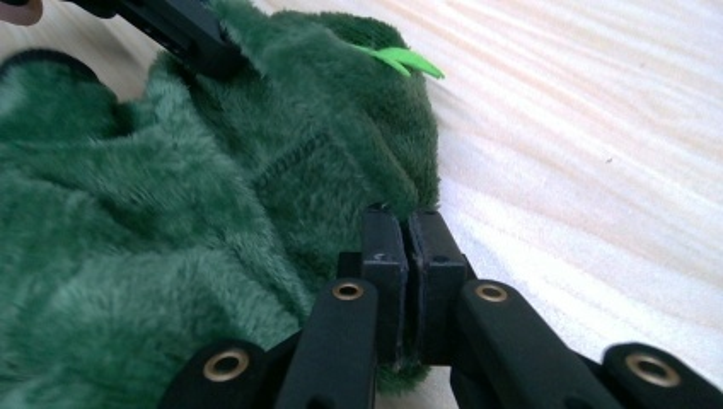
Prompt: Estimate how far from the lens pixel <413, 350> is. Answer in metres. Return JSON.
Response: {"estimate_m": 0.077}

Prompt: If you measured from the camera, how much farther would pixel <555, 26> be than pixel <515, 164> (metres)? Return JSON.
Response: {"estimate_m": 0.029}

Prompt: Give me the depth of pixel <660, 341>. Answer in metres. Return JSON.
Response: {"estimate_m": 0.107}

